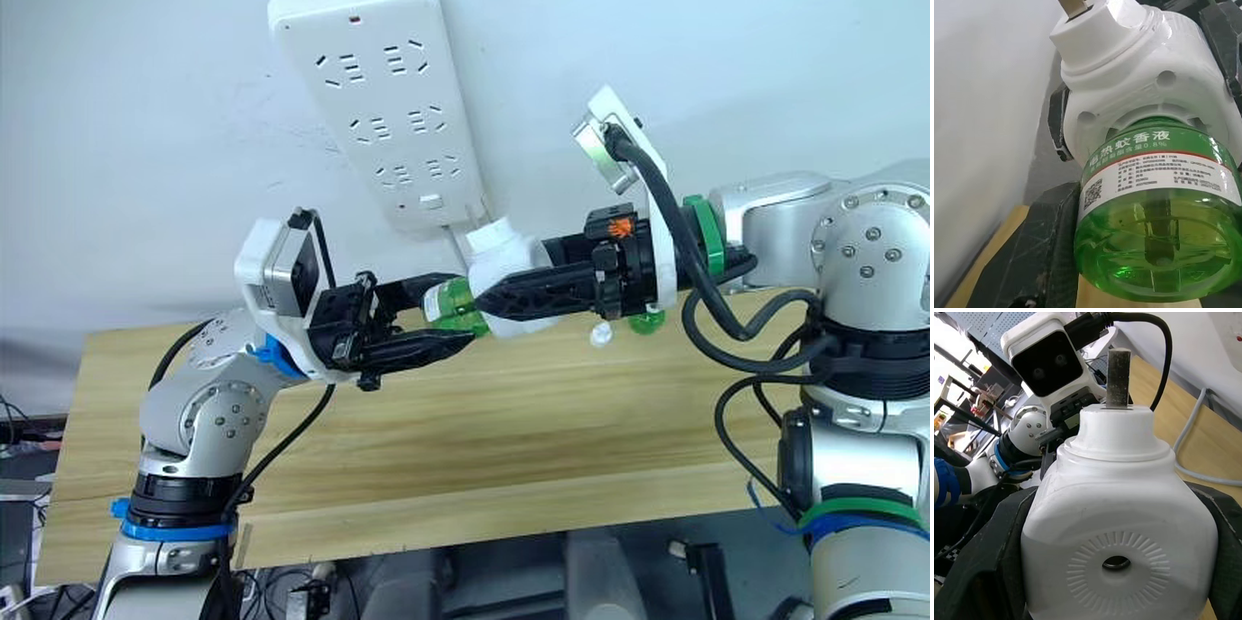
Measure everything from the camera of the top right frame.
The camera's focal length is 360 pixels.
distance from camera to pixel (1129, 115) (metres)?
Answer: 0.106 metres from the camera.
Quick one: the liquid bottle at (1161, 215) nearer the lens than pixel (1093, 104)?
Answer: Yes.
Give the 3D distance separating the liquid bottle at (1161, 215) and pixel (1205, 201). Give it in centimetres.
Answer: About 1.0 centimetres.
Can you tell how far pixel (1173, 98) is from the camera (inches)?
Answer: About 4.0 inches from the camera.
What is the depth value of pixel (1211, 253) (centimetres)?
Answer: Its depth is about 8.1 centimetres.
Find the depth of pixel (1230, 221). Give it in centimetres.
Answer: About 7.0 centimetres.
